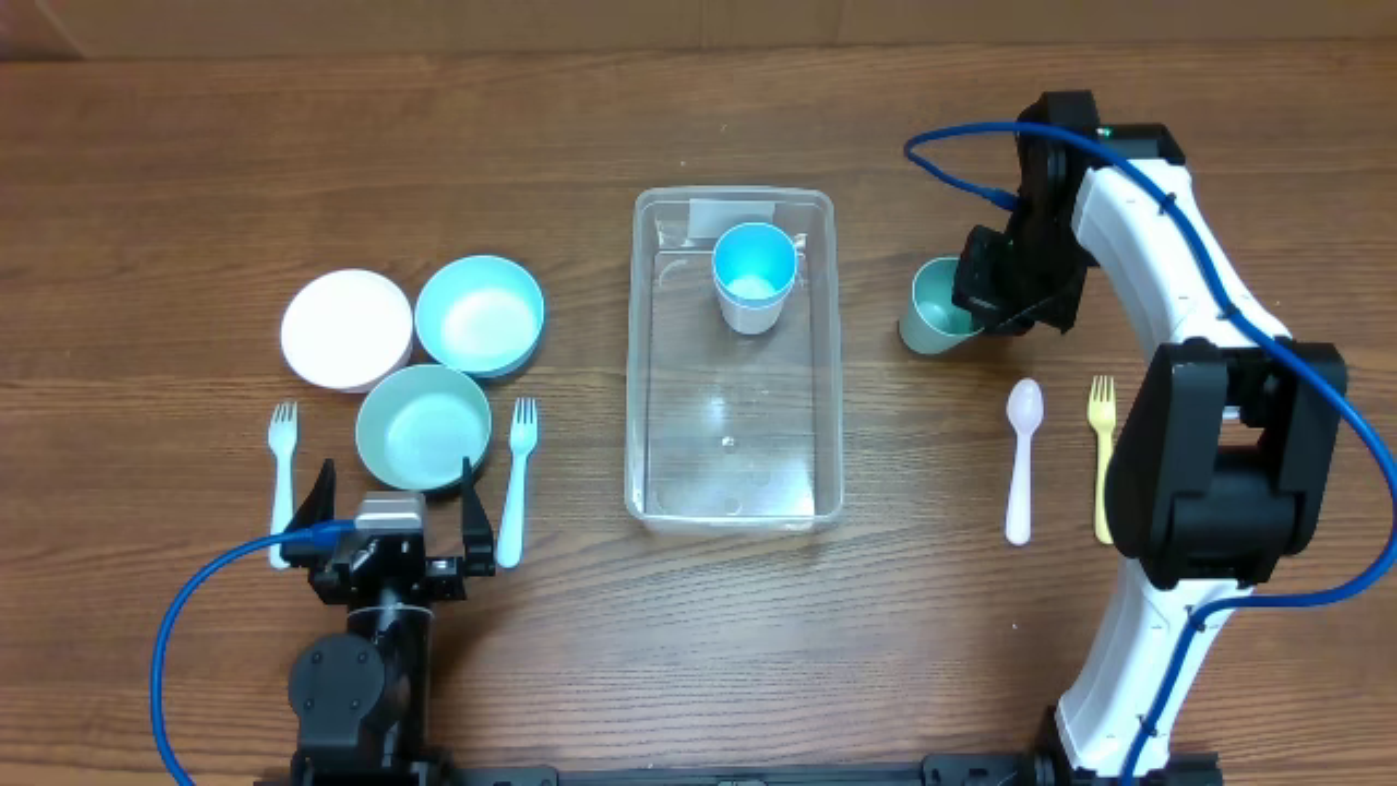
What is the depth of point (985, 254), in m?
0.835
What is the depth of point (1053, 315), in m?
0.823
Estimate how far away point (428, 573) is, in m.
0.687
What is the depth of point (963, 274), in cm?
82.6
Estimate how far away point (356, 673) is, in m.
0.587
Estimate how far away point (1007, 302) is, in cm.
82.1
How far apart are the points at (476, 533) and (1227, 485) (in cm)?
47.4
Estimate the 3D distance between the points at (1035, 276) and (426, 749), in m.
0.575
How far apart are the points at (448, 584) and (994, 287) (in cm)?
49.1
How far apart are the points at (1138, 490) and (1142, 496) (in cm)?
0.6
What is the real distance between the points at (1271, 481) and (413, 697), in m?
0.535
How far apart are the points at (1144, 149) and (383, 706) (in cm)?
59.6
